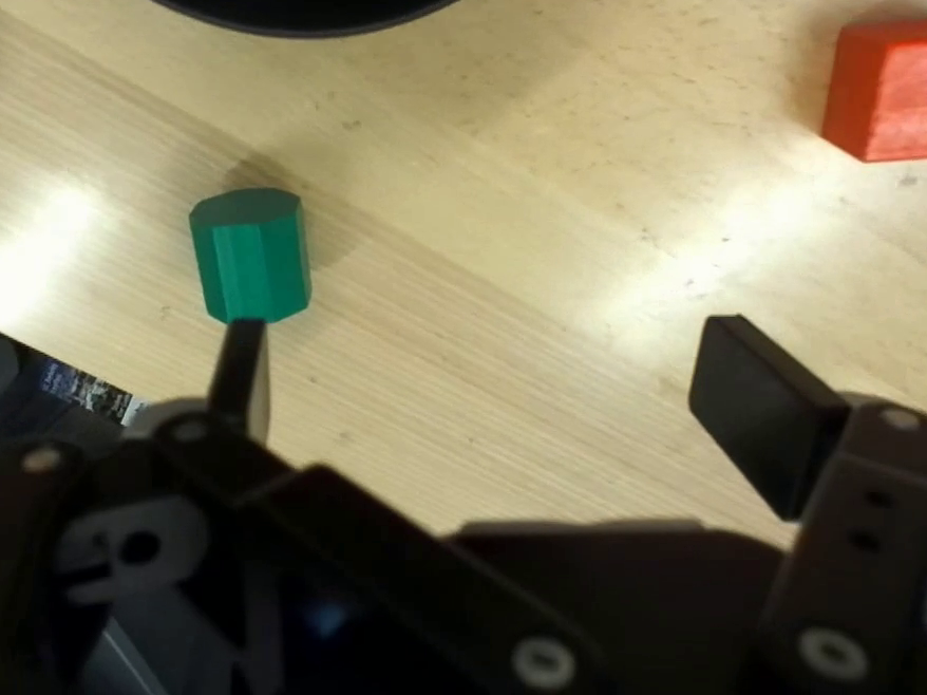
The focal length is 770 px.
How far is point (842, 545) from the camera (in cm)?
8.2
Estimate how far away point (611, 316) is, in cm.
30.1
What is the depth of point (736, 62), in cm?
25.5
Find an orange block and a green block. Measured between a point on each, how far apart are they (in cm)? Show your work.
Orange block: pixel (925, 68), depth ≈ 22.7 cm
Green block: pixel (244, 221), depth ≈ 25.5 cm
Difference across the image ≈ 20.7 cm
Depth difference = 25.5 - 22.7 = 2.8 cm
Total distance = √(difference across the image² + depth difference²) = √(20.7² + 2.8²) = 20.9 cm
